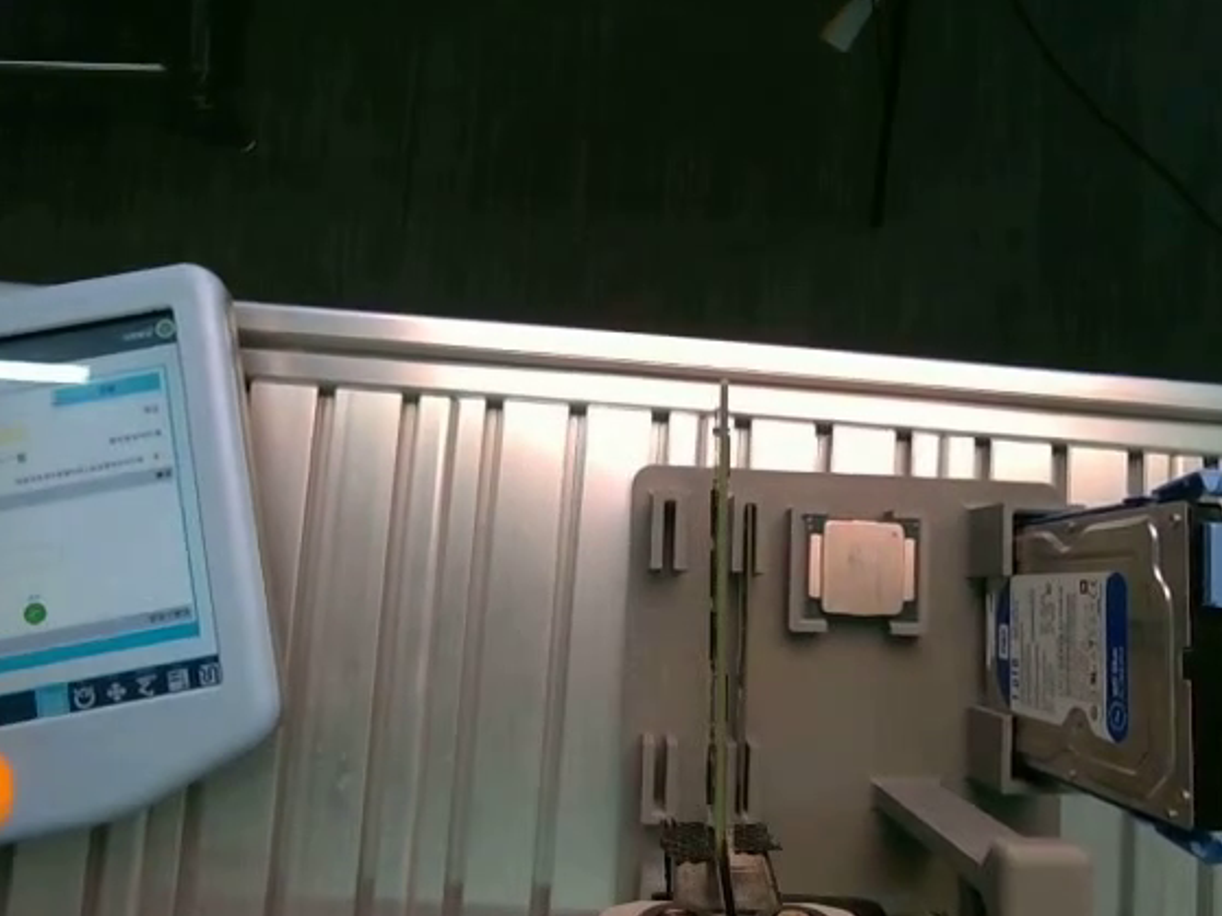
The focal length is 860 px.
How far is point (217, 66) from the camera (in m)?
1.223
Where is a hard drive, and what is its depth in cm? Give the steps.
Pixel: (1122, 654)
Edges: (1120, 805), (1129, 506)
Apparent span = √((1129 - 1120)² + (805 - 506)²) = 299 px
Actual span ≈ 10.1 cm
Distance = focal length × actual span / apparent span = 860 × 10.1 / 299 = 29.1 cm
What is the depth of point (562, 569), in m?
0.406
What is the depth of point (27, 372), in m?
0.365
